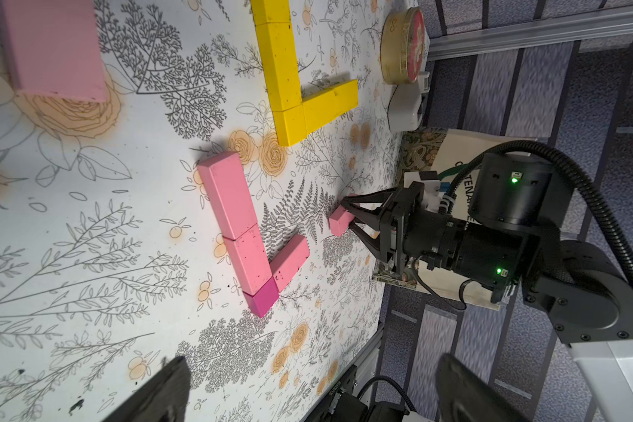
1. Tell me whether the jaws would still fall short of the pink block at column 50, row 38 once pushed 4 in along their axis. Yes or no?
no
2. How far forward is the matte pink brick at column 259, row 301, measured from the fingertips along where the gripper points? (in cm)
12.4 cm
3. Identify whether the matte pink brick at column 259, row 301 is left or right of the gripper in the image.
left
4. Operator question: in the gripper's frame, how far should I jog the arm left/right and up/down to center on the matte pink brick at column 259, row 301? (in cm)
left by 4.8 cm, then down by 8.7 cm
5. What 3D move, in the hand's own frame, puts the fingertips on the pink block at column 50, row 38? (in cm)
left by 11.0 cm, then up by 10.5 cm, then forward by 6.6 cm
